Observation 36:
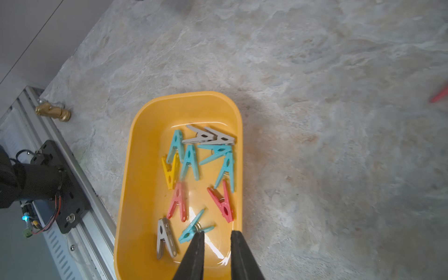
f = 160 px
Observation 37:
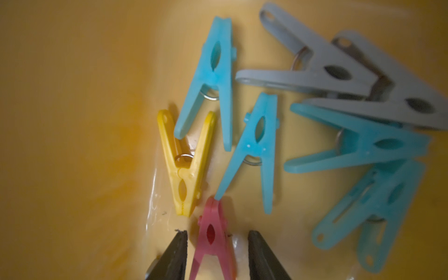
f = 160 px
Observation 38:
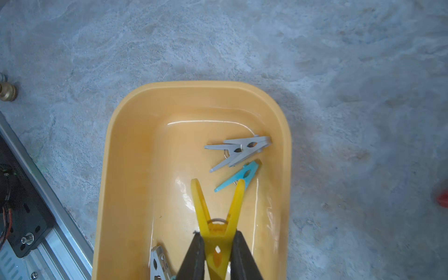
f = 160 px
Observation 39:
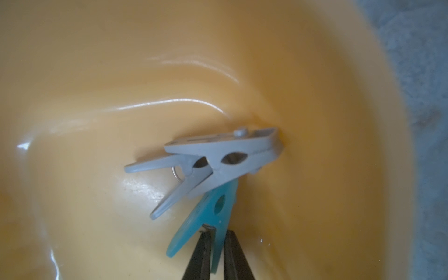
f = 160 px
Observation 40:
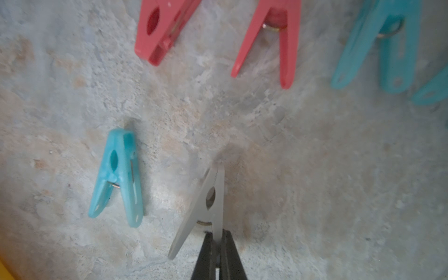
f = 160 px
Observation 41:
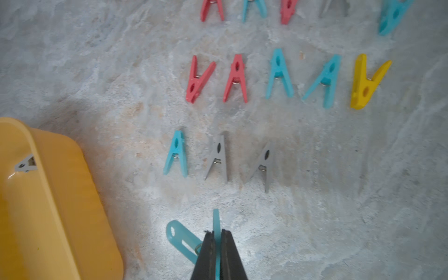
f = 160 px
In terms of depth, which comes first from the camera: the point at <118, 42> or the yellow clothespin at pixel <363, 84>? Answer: the yellow clothespin at pixel <363, 84>
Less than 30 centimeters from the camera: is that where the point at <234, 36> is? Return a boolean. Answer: true
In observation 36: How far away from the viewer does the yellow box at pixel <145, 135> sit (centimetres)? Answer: 25.0 centimeters
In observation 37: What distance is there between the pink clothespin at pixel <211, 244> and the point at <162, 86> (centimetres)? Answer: 8.7 centimeters
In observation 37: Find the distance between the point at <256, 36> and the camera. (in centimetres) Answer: 7.5 centimeters
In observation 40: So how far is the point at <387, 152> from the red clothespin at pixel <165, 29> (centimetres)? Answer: 13.2 centimeters
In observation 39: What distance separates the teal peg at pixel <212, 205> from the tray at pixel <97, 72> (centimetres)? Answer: 8.9 centimeters
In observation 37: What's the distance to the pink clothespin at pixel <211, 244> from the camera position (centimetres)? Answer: 9.0 centimeters
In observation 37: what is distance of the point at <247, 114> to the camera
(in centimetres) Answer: 7.5 centimeters
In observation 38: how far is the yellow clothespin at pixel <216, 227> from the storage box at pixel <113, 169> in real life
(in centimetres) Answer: 12.1 centimeters
